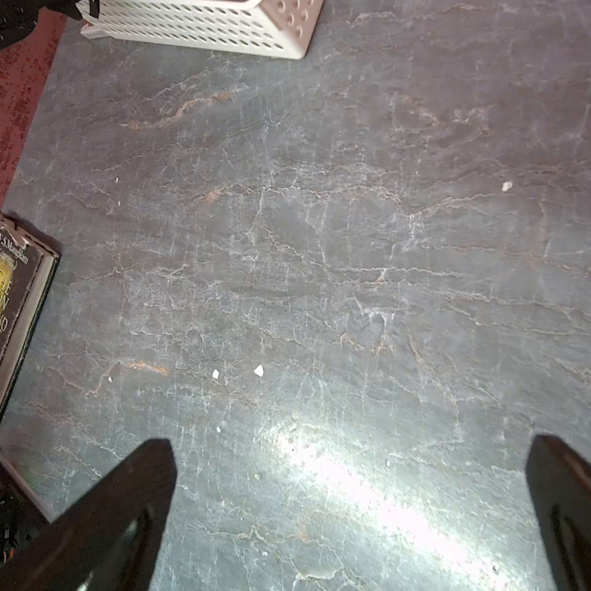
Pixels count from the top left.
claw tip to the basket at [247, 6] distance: 30.4cm.
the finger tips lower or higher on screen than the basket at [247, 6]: Lower.
